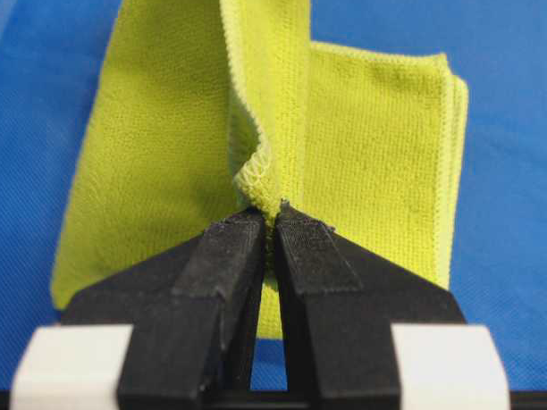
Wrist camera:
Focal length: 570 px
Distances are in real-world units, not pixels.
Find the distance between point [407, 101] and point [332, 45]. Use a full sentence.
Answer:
The segment joining point [407, 101] and point [332, 45] has a length of 3 cm.
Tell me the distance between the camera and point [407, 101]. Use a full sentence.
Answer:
The scene depth at point [407, 101] is 20 cm.
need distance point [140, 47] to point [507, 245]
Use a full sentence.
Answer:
Going straight from point [140, 47] to point [507, 245] covers 15 cm.
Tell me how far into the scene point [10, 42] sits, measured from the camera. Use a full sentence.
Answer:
The scene depth at point [10, 42] is 23 cm.
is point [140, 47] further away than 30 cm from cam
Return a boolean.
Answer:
False
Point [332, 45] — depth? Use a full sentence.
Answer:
Point [332, 45] appears at a camera distance of 21 cm.
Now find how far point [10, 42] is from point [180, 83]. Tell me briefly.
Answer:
Straight-line distance, point [180, 83] to point [10, 42]: 9 cm.
